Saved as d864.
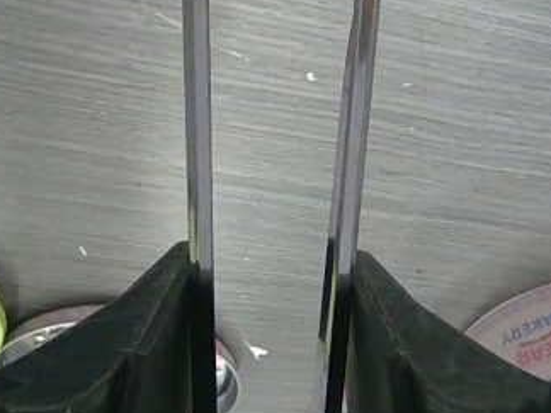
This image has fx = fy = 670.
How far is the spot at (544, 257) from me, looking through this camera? 32.7 cm
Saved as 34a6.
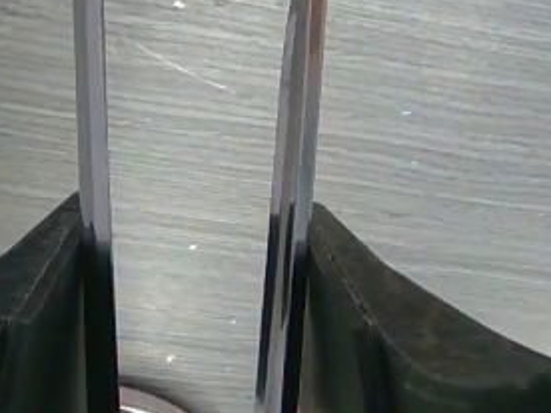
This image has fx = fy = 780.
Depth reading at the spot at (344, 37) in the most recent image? 25.0 cm
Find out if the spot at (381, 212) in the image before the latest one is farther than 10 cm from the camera yes
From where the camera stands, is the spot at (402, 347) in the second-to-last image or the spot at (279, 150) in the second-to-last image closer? the spot at (402, 347) in the second-to-last image
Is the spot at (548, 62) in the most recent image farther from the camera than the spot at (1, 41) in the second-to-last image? yes
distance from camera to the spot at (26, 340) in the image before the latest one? 33.8 cm
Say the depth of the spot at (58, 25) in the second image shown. 23.6 cm
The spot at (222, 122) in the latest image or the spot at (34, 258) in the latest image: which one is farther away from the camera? the spot at (222, 122) in the latest image
